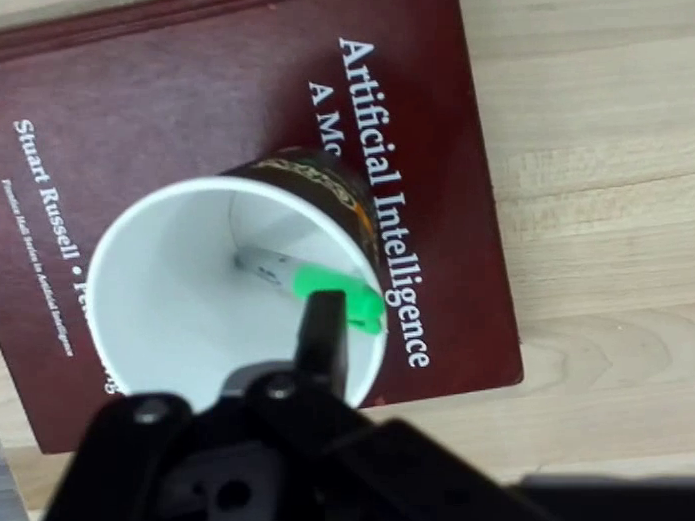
Range to the maroon book seen at x=194, y=92, in millimetres? Tell me briefly.

Roughly 308 mm from the viewpoint.

How far away from the viewer does the point at x=493, y=333 sit, in millimetres? Answer in a sentence.

That's 328 mm.

What's the straight distance from the point at x=466, y=358 over to the maroon book seen at x=194, y=92, in millimetres? Tell me briefly.

Just about 166 mm.

What's the depth of the point at x=122, y=95 in this frame, in millimetres? Answer in a sentence.

Its depth is about 312 mm.

Depth of the point at x=466, y=358 from the viewer, in millimetres? Tell me briefly.

Close to 334 mm.

how far is it the point at x=493, y=333 to the point at x=164, y=140
[millimetres] Tell me briefly.

Best guess: 166 mm.

i need the depth for the point at x=423, y=162
[millimetres] Answer in a sentence.

It's about 306 mm away.

At what distance from the camera does the point at x=363, y=242 appear, in millimetres? Tell me briefly.

226 mm or so.

